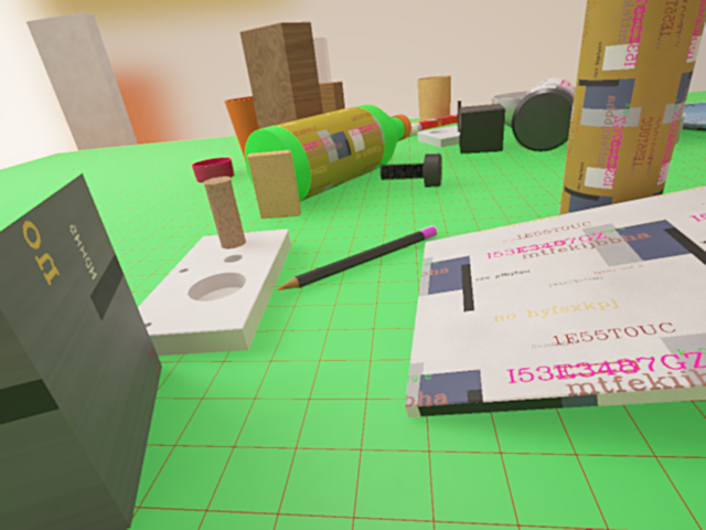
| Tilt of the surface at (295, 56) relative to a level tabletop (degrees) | 90 degrees |
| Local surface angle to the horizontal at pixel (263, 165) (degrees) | 90 degrees |
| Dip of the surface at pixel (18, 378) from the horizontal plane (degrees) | 90 degrees |
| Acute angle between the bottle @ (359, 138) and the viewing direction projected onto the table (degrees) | 43 degrees |
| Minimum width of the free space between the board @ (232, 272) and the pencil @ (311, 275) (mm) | 4 mm |
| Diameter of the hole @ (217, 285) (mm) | 31 mm |
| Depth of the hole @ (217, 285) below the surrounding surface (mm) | 10 mm |
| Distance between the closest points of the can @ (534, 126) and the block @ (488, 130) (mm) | 7 mm |
